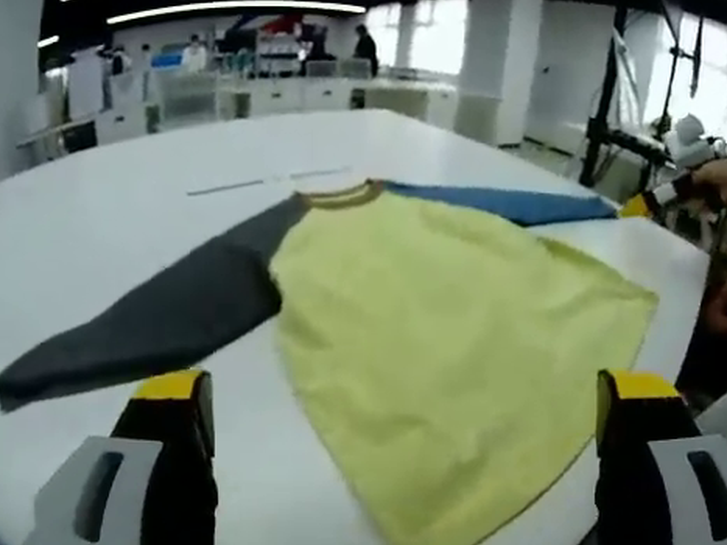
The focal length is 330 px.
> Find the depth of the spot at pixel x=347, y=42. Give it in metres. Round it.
5.57 m
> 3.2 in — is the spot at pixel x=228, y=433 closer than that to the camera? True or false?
false
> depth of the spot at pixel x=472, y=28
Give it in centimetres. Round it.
356 cm
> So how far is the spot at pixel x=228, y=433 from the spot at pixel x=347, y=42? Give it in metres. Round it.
7.18 m
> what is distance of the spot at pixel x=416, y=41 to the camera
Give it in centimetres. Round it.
494 cm
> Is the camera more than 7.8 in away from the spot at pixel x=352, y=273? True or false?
true
